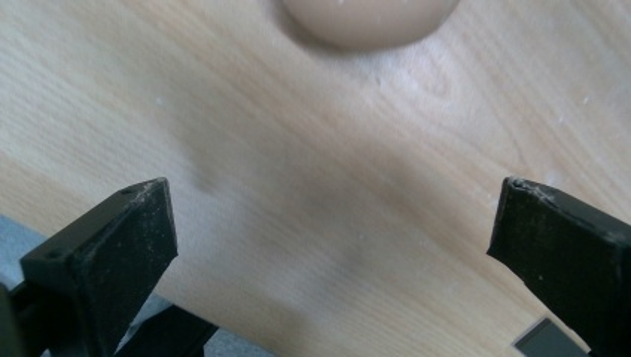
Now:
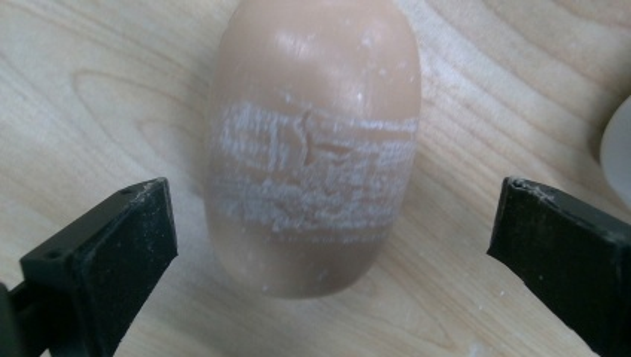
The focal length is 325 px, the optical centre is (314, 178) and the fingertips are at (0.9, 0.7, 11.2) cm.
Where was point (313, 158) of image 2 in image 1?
out of view
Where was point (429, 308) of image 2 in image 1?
[503, 117]
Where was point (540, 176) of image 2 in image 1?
out of view
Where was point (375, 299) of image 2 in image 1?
[447, 100]
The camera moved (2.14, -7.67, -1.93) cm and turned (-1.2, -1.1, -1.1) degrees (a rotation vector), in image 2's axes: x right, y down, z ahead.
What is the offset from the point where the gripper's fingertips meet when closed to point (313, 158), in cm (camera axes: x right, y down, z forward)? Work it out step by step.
Match in image 1: out of view, so can't triangulate
Depth by eye: about 7.1 cm
Right of the camera = (x - centre x) * depth / focal length = (313 - 314) * 7.1 / 325 = 0.0 cm
Down from the camera = (y - centre y) * depth / focal length = (158 - 178) * 7.1 / 325 = -0.4 cm
From the fingertips = (right, down, depth) - fingertips = (0.0, -0.4, 7.1) - (0.9, 0.7, 11.2) = (-0.9, -1.1, -4.1) cm
Between the fingers? no
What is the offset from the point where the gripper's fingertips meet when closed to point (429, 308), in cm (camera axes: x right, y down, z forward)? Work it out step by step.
Match in image 1: (503, 117)
Lens distortion: small
Corrected for the turn = (503, 117) rotated by (1.2, 1.1, 1.1) degrees = (513, 113)
Disparity in y = 113 - 308 = -195 px
Pixels from centre = 113 - 178 = -65 px
Depth = (focal length * move down - pixels from centre * move ahead) / disparity = (325 * (-7.67) - (-65) * (-1.93)) / (-195) = (-2492.75 - 125.45) / (-195) = -2618.2 / (-195) = 13.4 cm
Right of the camera = (x - centre x) * depth / focal length = (429 - 314) * 13.4 / 325 = 4.7 cm
Down from the camera = (y - centre y) * depth / focal length = (308 - 178) * 13.4 / 325 = 5.4 cm
From the fingertips = (right, down, depth) - fingertips = (4.7, 5.4, 13.4) - (0.9, 0.7, 11.2) = (3.8, 4.7, 2.2) cm
Between the fingers? no
